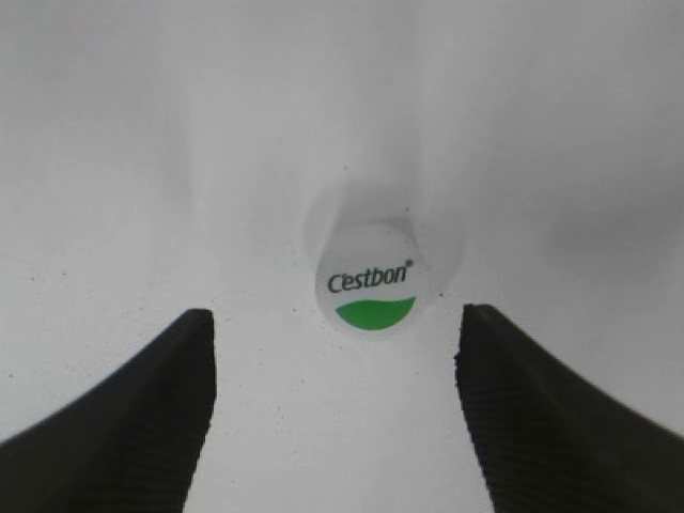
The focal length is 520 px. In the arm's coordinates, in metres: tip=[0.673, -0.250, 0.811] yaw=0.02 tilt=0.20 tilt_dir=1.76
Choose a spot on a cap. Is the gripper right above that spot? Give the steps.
Cap: pixel (370, 274)
Spot straight below the gripper: (340, 330)
Offset right in the image ≈ 0.007 m
Offset up in the image ≈ 0.015 m
Image right, in the arm's axes = (cos(yaw), sin(yaw)) = (cos(0.02), sin(0.02)) = (1.000, 0.020)
Image up, in the arm's axes = (-sin(yaw), cos(yaw)) = (-0.020, 1.000)
Move = offset right · image right + offset up · image up = 0.007 · (1.000, 0.020) + 0.015 · (-0.020, 1.000) = (0.007, 0.015) m
Target = tip + move = (0.673, -0.250) + (0.007, 0.015) = (0.680, -0.235) m
Length of the move = √(0.007² + 0.015²) = 0.017 m
Lined up (within 0.02 m)? 0.017 < 0.02, so yes
